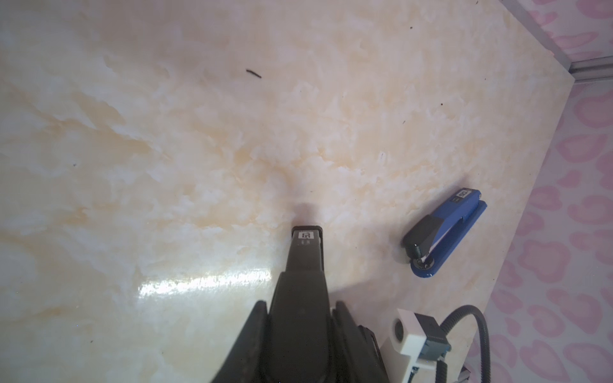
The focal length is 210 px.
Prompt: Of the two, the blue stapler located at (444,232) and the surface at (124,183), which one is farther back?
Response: the blue stapler located at (444,232)

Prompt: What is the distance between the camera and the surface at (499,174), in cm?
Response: about 39.3 cm

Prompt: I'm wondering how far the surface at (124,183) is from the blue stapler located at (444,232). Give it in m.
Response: about 0.383 m

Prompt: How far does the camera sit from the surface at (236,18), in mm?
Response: about 164 mm

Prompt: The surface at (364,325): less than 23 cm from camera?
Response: no

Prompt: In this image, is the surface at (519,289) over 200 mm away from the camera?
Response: yes

